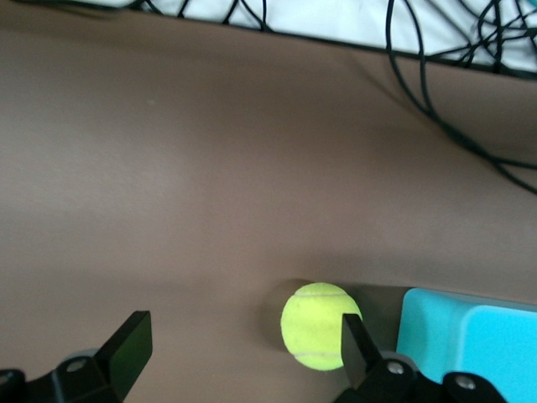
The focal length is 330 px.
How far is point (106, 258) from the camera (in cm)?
29.7
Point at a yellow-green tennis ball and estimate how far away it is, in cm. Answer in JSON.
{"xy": [312, 315], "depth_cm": 25.4}
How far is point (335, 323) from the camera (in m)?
0.252
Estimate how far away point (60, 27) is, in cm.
30.9
